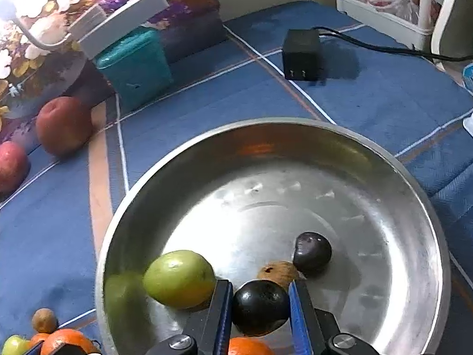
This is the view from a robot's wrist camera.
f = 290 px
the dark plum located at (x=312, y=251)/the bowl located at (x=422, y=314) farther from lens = dark plum
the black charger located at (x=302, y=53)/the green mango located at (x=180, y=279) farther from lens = black charger
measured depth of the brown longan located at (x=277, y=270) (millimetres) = 169
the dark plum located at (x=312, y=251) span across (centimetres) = 2.4
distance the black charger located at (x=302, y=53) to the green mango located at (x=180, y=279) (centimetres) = 24.7
